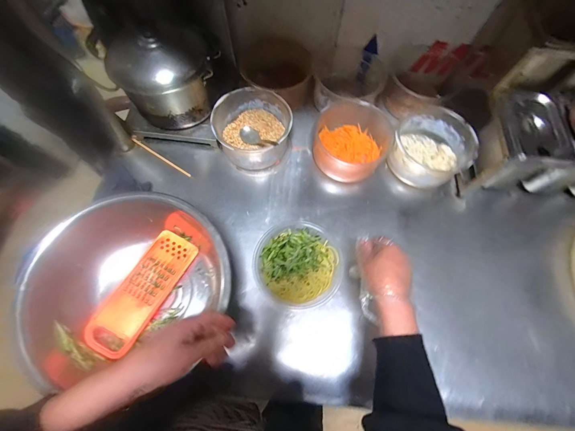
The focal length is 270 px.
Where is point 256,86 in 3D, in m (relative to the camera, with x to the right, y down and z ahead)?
(-0.072, -0.304, 0.642)

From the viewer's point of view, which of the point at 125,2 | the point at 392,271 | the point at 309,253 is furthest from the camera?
the point at 125,2

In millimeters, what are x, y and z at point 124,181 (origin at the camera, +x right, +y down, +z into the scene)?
(-369, -77, 615)

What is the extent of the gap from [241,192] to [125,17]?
0.45 m

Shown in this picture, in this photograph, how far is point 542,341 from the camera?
53.4cm

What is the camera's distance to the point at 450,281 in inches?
22.65

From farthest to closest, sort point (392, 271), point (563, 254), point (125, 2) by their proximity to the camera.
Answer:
point (563, 254) → point (125, 2) → point (392, 271)

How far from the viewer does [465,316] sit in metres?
0.55

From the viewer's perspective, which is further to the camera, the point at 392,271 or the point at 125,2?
the point at 125,2

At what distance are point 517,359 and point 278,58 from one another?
90.9cm

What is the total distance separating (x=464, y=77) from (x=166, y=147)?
820 mm

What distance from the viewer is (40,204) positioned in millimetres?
1430

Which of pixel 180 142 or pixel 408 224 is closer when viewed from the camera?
pixel 408 224

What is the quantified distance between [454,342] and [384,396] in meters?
0.27

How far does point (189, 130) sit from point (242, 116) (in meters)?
0.14

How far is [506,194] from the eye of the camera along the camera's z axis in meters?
0.68

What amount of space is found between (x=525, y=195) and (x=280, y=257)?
65.8 centimetres

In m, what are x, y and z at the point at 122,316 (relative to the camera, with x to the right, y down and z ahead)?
(-0.301, 0.184, 0.497)

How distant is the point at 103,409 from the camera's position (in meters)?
0.28

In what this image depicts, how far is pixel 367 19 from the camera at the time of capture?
2.104ft

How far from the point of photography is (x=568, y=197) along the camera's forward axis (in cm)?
66.8

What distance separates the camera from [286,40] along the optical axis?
0.76 meters

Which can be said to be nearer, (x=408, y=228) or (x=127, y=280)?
(x=127, y=280)
